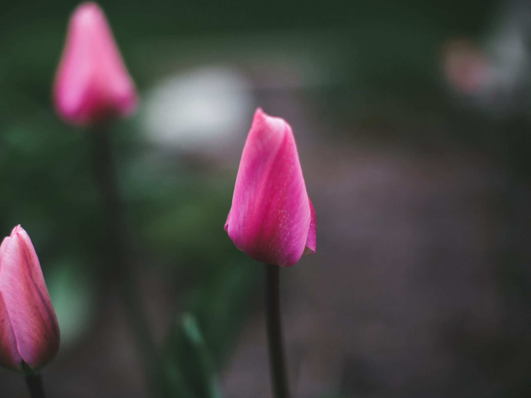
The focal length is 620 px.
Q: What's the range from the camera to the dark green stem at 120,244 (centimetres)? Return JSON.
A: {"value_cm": 30.4}
